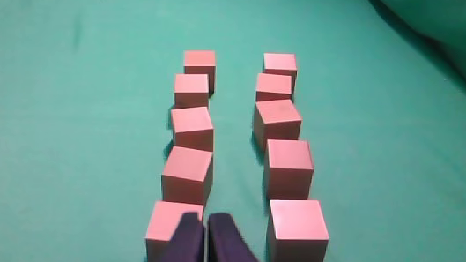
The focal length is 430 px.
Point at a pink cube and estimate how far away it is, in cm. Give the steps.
Location: (297, 233)
Edges: (267, 235), (328, 235)
Apparent size = 328 - 267 = 61 px
True size ≈ 3.6 cm
Depth = focal length × true size / apparent size = 430 × 3.6 / 61 = 25.4 cm
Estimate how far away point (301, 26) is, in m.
0.544
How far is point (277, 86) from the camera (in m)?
0.376
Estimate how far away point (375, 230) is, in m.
0.279
